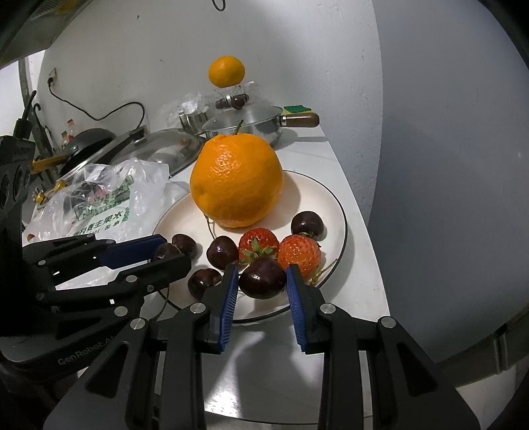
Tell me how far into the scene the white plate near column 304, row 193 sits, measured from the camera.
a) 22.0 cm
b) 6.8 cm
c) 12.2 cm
a)

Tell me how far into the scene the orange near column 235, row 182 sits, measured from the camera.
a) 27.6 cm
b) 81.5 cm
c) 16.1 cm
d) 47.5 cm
c)

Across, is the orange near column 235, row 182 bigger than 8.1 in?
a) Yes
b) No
b)

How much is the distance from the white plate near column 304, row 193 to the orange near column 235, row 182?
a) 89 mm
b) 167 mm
a)

